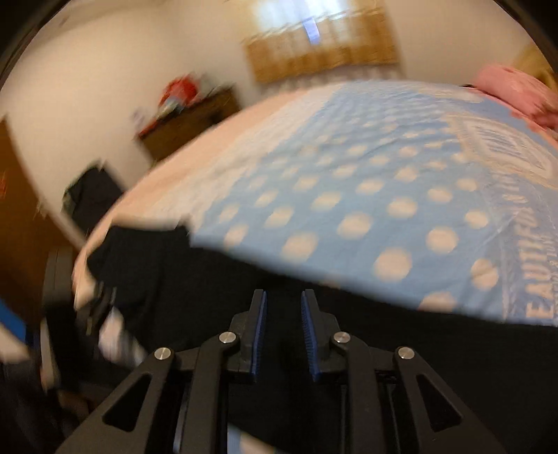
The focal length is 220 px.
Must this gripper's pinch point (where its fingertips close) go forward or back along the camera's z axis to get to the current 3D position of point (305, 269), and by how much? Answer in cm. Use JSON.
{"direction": "forward", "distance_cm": 5.9}

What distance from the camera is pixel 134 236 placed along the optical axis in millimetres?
324

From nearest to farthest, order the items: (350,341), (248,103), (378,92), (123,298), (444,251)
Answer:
(350,341)
(444,251)
(123,298)
(378,92)
(248,103)

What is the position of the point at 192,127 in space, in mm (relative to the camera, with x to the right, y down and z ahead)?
(-896, -1137, 1840)

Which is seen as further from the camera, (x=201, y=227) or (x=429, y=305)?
(x=201, y=227)

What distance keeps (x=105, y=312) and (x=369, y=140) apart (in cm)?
46.6

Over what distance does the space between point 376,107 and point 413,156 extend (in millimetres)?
343

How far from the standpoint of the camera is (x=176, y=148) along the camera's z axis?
1.75 meters

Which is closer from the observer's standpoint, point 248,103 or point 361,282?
point 361,282

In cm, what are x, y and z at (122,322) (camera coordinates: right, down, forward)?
(-21.0, 10.9, 21.2)

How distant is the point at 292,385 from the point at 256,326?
0.211 feet

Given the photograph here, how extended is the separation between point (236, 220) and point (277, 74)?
2344mm

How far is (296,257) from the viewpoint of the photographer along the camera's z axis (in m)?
0.20

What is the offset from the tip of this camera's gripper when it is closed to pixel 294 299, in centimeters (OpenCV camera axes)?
(1.0, 1.1, 3.9)

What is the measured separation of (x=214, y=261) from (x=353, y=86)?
113.8 centimetres

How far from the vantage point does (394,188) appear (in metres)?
0.23

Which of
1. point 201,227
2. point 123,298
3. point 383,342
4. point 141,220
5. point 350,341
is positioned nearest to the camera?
point 350,341

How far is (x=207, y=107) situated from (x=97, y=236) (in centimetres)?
209.9

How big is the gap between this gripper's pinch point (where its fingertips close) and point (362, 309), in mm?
61

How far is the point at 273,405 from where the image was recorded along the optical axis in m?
0.10

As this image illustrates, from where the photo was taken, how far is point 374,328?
0.409ft

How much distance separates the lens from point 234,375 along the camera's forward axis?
61 millimetres

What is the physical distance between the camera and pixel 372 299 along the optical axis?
0.15 meters

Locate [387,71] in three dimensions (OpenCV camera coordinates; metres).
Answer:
(1.028, -1.629, 1.410)

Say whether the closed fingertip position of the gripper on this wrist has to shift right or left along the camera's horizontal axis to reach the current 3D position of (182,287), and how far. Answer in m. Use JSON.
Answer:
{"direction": "left", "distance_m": 0.108}

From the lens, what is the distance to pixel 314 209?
0.801 feet

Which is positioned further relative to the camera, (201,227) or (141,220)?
(141,220)
